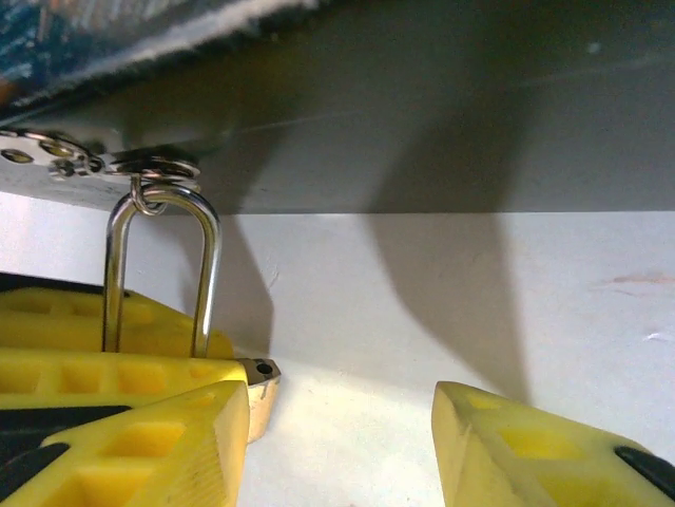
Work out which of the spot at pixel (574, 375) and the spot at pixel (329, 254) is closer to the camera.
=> spot at pixel (574, 375)
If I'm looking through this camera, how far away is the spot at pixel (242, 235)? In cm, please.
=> 15.1
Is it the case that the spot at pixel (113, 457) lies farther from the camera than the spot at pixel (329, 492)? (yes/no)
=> no
